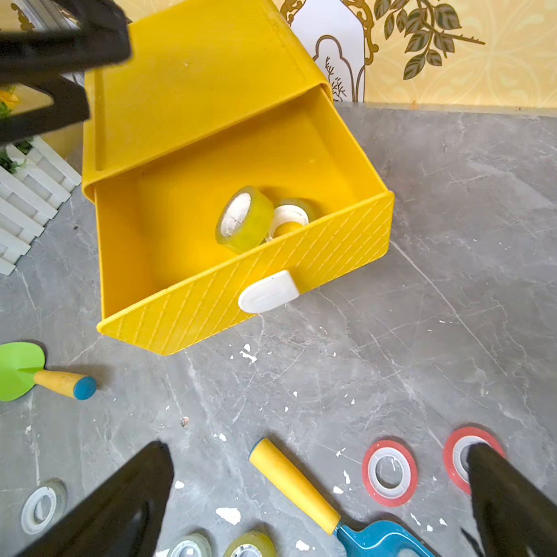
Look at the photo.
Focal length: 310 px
<question>For alignment with the tape roll at (396,495), what lateral step should the arm take?</question>
<answer>76 millimetres to the right.</answer>
<question>How far into the scene is the tape roll at (396,495), counting from the camera?</question>
<answer>287 millimetres.</answer>
<question>If you want to line up with the yellow plastic drawer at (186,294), is it a left or a right move?</question>
<answer>Left.</answer>
<question>wrist view, how much up or down to line the jaws with the tape roll at (396,495)?</question>
<answer>206 millimetres down.</answer>
<question>How much more must the gripper move forward for its fingers to be level with the yellow plastic drawer?</question>
<answer>94 millimetres.</answer>
